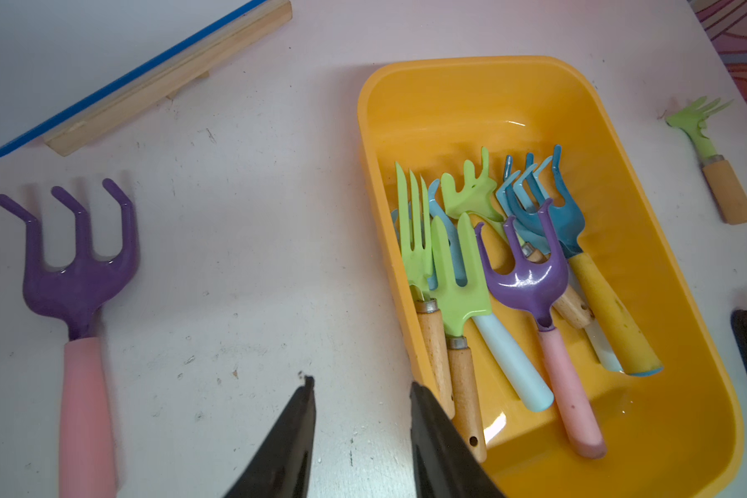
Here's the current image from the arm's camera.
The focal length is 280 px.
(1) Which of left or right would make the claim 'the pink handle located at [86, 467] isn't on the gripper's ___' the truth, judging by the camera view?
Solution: right
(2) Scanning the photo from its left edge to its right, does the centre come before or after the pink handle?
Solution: after
